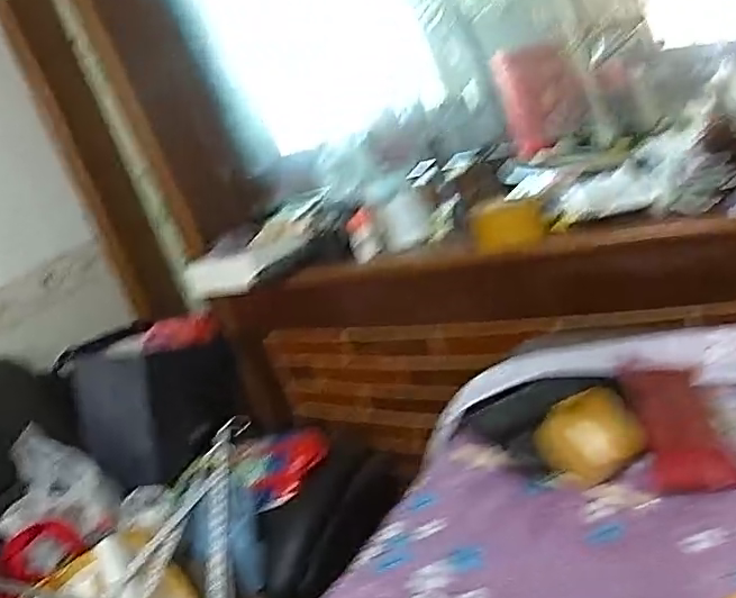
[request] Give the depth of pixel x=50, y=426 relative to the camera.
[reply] 123.2 centimeters
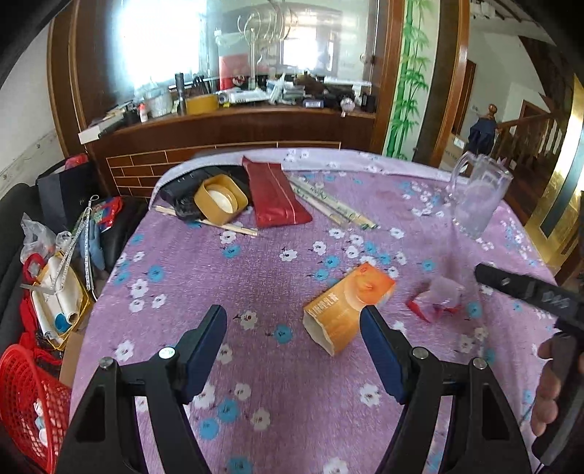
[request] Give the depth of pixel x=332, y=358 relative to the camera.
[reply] 19.6 centimeters
